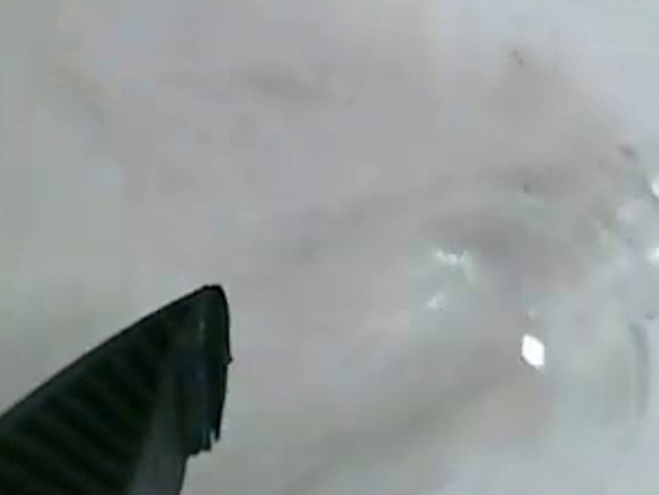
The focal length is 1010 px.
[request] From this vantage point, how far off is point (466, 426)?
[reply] 15.5 cm
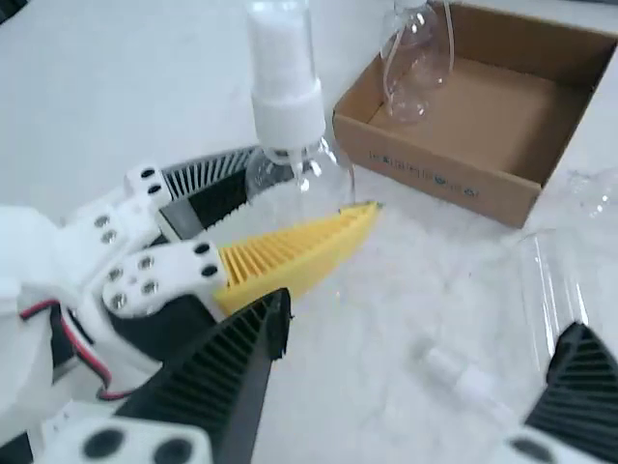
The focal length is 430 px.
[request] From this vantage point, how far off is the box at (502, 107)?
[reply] 36.1 cm
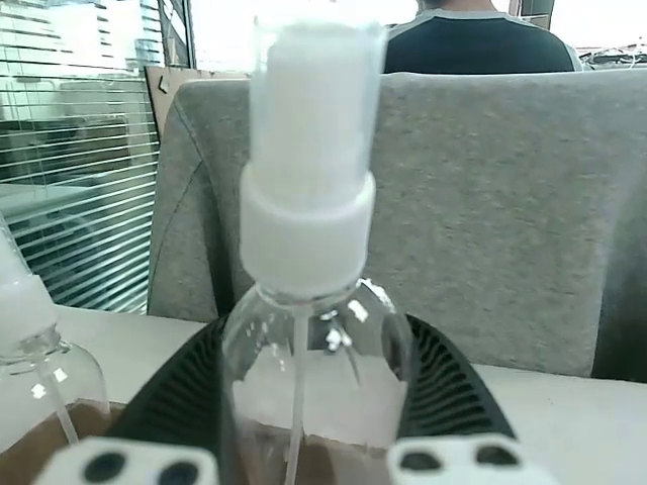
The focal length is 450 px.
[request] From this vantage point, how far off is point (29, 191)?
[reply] 91.4 cm
